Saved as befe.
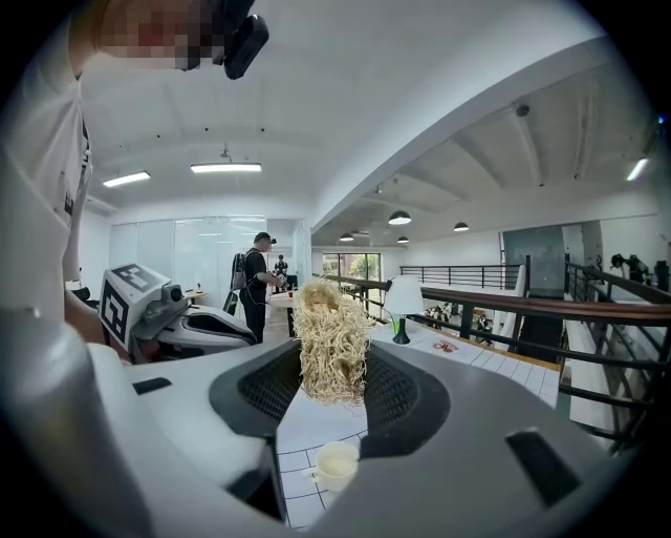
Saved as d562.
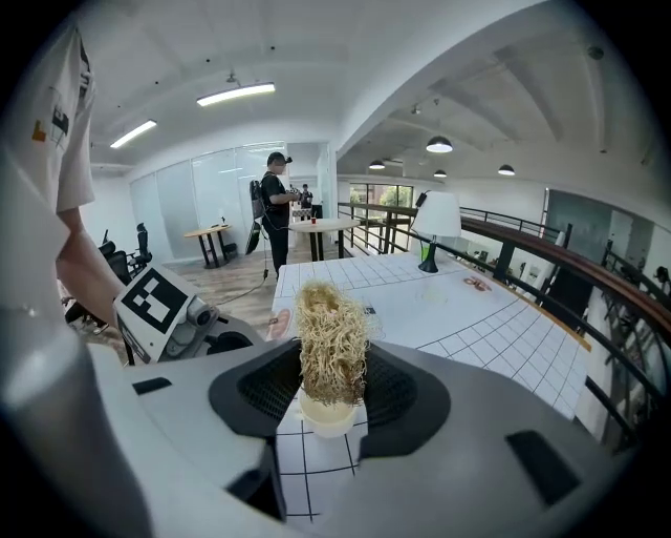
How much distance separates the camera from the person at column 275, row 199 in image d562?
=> 1.57m
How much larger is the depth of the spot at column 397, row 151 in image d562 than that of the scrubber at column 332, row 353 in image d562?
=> 4.23m
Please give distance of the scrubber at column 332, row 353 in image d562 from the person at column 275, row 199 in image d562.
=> 1.75m
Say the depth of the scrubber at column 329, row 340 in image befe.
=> 0.09m
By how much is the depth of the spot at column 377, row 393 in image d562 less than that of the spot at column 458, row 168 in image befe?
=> 2.87m
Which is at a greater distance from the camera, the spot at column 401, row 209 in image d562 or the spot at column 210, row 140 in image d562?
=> the spot at column 210, row 140 in image d562
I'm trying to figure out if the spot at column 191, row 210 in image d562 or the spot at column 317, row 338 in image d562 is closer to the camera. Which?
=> the spot at column 317, row 338 in image d562
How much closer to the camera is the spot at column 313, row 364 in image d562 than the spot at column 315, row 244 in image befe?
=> 5.81m
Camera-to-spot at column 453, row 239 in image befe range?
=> 4.91m
